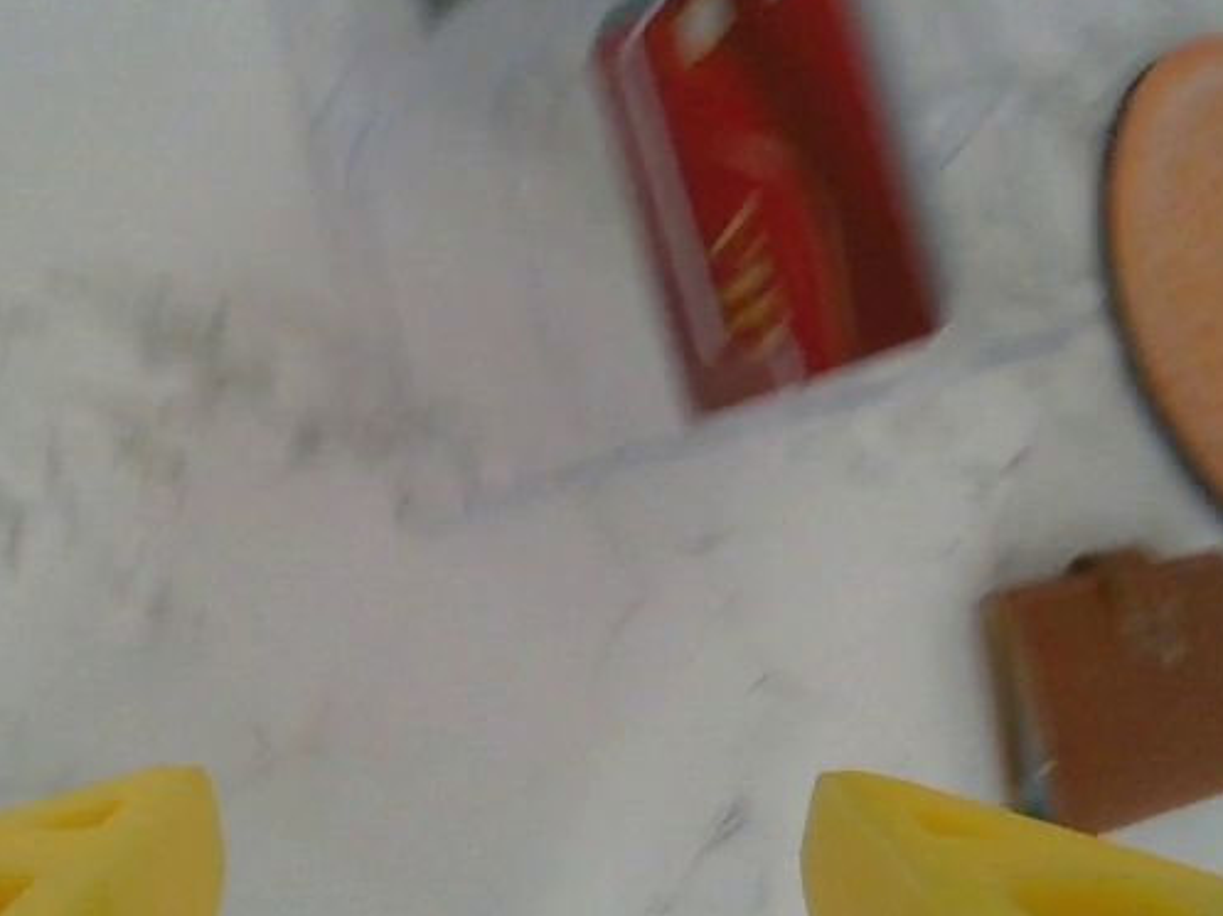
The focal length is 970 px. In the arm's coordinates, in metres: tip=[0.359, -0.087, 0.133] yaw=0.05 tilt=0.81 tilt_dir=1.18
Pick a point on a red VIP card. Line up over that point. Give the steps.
Red VIP card: pixel (783, 235)
Going straight down, the gripper lands at: (282, 764)
Gap right in the picture ≈ 0.074 m
Gap up in the picture ≈ 0.100 m
Picture right, in the arm's axes = (cos(yaw), sin(yaw)) = (cos(0.05), sin(0.05)) = (0.999, 0.050)
Picture up, in the arm's axes = (-sin(yaw), cos(yaw)) = (-0.050, 0.999)
Move = gap right * picture right + gap up * picture up = 0.074 * (0.999, 0.050) + 0.100 * (-0.050, 0.999) = (0.069, 0.104) m
Goal = tip + move = (0.359, -0.087) + (0.069, 0.104) = (0.428, 0.017) m
Length of the move = sqrt(0.069^2 + 0.104^2) = 0.125 m
Lined up to begin with (within 0.02 m)? 0.125 >= 0.02, so no
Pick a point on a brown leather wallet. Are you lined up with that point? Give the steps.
Brown leather wallet: pixel (1138, 710)
Going straight down, the gripper lands at: (282, 764)
Gap right in the picture ≈ 0.242 m
Gap up in the picture ≈ 0.013 m
Picture right, in the arm's axes = (cos(yaw), sin(yaw)) = (cos(0.05), sin(0.05)) = (0.999, 0.050)
Picture up, in the arm's axes = (-sin(yaw), cos(yaw)) = (-0.050, 0.999)
Move = gap right * picture right + gap up * picture up = 0.242 * (0.999, 0.050) + 0.013 * (-0.050, 0.999) = (0.241, 0.025) m
Goal = tip + move = (0.359, -0.087) + (0.241, 0.025) = (0.600, -0.062) m
Length of the move = sqrt(0.241^2 + 0.025^2) = 0.242 m
Lined up (within 0.02 m)? 0.242 >= 0.02, so no
